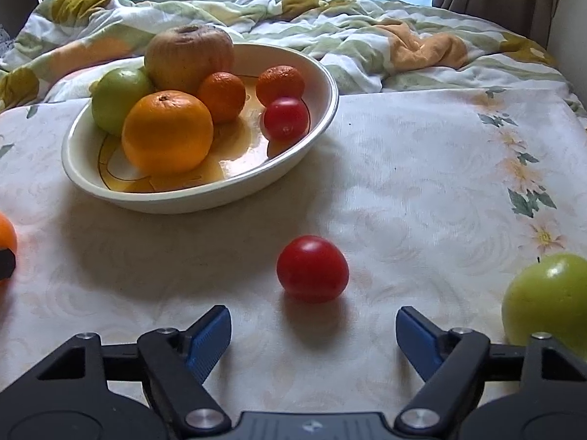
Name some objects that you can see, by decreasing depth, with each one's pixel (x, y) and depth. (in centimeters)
1. large orange fruit: [276, 82], 24.5 cm
2. large orange fruit: [223, 94], 23.7 cm
3. red tomato: [285, 119], 22.8 cm
4. green apple: [113, 97], 22.1 cm
5. white bowl: [81, 147], 21.9 cm
6. large orange fruit: [165, 132], 19.2 cm
7. red tomato: [310, 269], 16.1 cm

